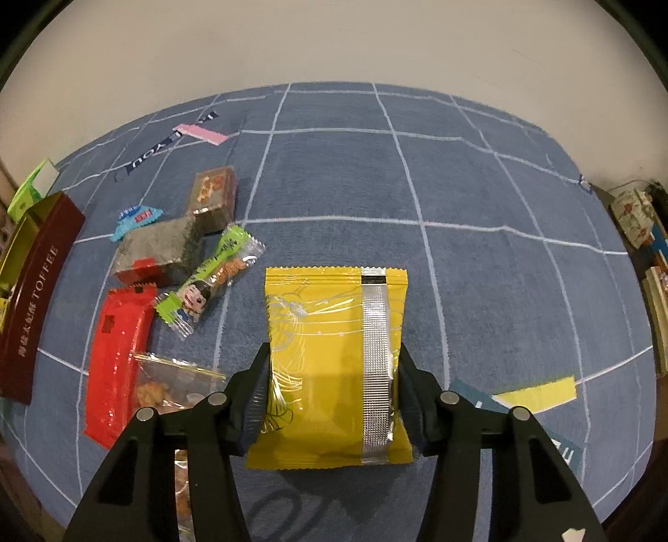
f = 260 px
Along the viewing direction, how far away is the grey block located at (160,250) (metres)? Roughly is fine.
The distance from the camera to the grey block located at (160,250) is 0.13 m.
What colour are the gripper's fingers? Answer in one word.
Black
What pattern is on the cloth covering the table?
It has a grid of pale lines forming large checks.
Is the green-trimmed packet located at (213,271) out past 0.3 m from the camera? (yes/no)
No
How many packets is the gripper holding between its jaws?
One packet
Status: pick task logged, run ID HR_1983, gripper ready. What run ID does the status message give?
HR_1983
